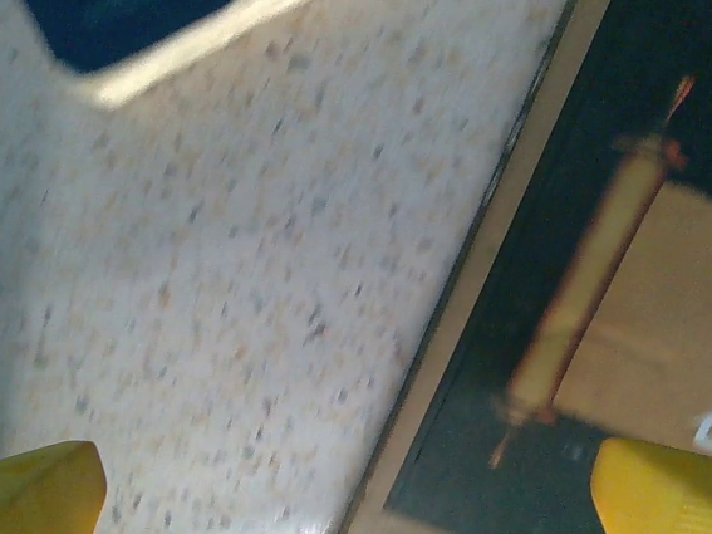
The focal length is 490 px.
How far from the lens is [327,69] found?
12.4 centimetres

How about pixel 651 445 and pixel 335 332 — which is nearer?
pixel 651 445

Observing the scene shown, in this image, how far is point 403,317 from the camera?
5.25 inches

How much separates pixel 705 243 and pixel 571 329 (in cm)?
3.5

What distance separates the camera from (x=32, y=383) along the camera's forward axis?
138 millimetres

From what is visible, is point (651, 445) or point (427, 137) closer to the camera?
point (651, 445)

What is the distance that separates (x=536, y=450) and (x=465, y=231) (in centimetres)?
5.8

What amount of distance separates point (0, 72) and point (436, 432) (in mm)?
145

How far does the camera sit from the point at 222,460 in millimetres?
141

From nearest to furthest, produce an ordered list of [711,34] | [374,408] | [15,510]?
1. [15,510]
2. [711,34]
3. [374,408]

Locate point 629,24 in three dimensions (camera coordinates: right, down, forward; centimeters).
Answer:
(5.9, -5.2, 10.9)

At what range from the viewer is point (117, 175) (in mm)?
129

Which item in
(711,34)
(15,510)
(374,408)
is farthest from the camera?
(374,408)

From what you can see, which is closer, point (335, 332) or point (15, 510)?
point (15, 510)

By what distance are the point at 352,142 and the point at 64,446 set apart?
0.09 metres

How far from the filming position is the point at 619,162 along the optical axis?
111 millimetres

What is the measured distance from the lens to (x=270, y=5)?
0.12 meters

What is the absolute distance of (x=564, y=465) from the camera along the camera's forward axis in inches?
4.82

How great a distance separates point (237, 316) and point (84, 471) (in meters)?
0.06

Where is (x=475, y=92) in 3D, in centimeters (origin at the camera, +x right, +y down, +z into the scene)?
(3.0, -4.3, 12.4)

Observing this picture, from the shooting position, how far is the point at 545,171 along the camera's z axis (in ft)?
0.37

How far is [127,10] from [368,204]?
2.75 inches

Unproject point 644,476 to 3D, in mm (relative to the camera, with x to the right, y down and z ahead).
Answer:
(47, 34, 79)
